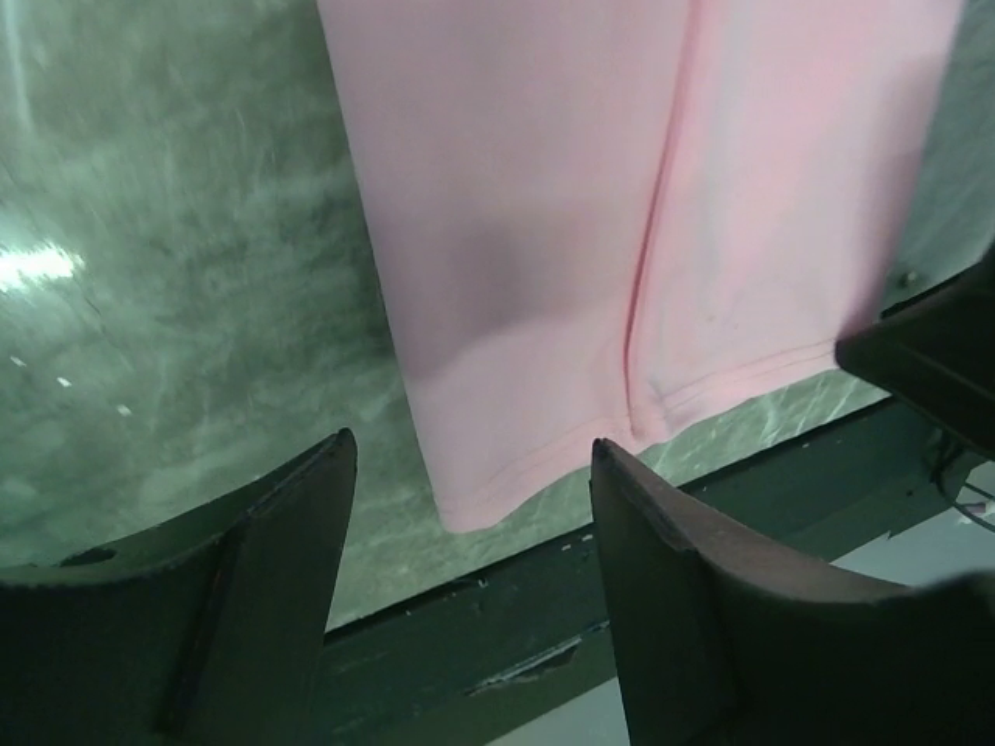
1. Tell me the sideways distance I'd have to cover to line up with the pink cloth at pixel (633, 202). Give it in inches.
Estimate: 2.0 in to the right.
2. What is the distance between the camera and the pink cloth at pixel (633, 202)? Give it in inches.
I'd say 7.9 in.
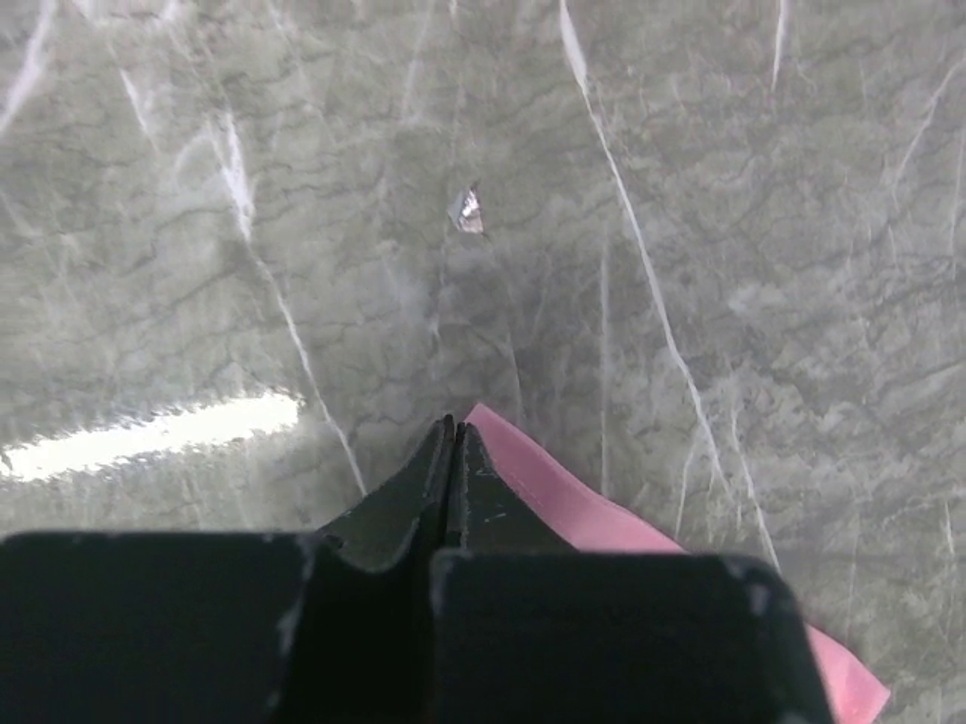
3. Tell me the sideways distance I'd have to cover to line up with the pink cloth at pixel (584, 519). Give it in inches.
Estimate: 1.4 in to the right.
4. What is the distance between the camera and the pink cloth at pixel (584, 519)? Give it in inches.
I'd say 6.5 in.
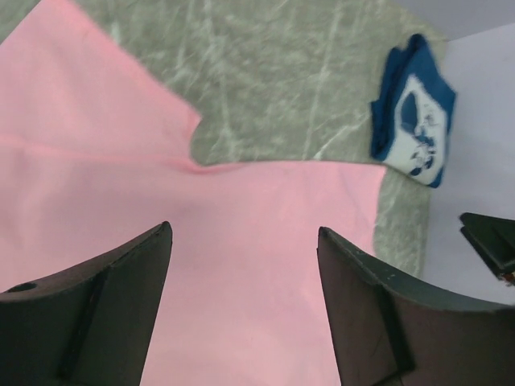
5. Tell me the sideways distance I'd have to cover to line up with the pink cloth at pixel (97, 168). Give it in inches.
Estimate: 5.4 in to the left.
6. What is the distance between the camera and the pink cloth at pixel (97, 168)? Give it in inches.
I'd say 10.9 in.
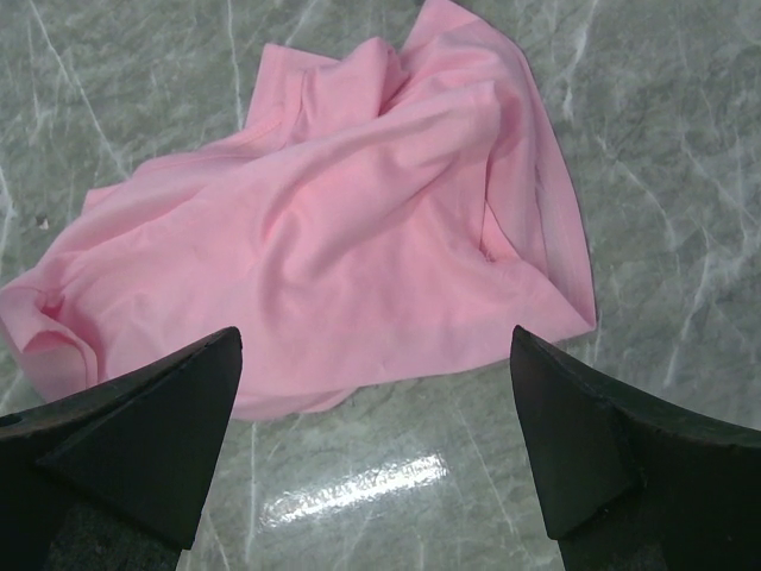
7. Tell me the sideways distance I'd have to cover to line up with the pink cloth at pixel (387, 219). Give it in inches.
Estimate: 0.1 in to the right.
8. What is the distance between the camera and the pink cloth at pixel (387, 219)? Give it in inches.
I'd say 11.5 in.
